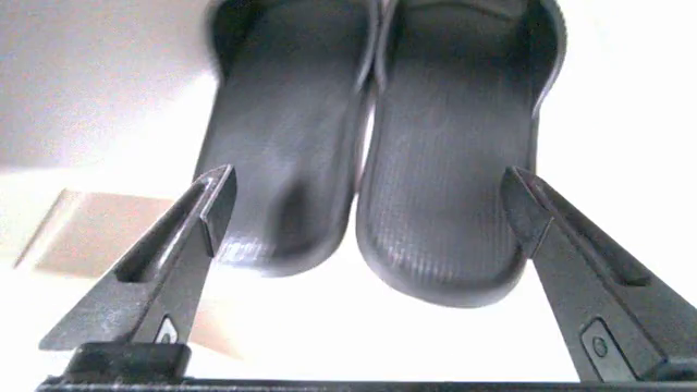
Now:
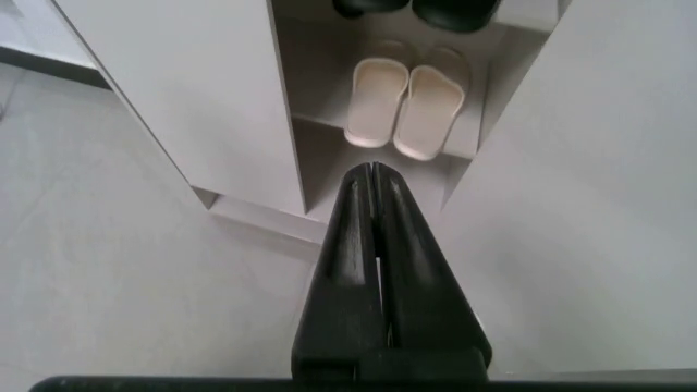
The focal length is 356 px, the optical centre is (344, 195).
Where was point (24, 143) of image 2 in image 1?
out of view
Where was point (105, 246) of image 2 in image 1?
out of view
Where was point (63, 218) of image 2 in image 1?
out of view
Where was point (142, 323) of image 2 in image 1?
out of view
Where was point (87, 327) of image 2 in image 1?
out of view
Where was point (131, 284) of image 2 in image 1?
out of view
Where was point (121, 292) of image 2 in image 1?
out of view
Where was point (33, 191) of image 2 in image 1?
out of view
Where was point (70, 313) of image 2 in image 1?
out of view
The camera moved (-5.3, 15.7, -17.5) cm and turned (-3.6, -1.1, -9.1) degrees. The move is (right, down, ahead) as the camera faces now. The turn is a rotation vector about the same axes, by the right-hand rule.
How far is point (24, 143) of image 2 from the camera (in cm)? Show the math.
Match in image 1: out of view, so can't triangulate
Depth: about 96.7 cm
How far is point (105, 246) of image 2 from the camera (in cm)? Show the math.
Match in image 1: out of view, so can't triangulate
Depth: about 83.8 cm
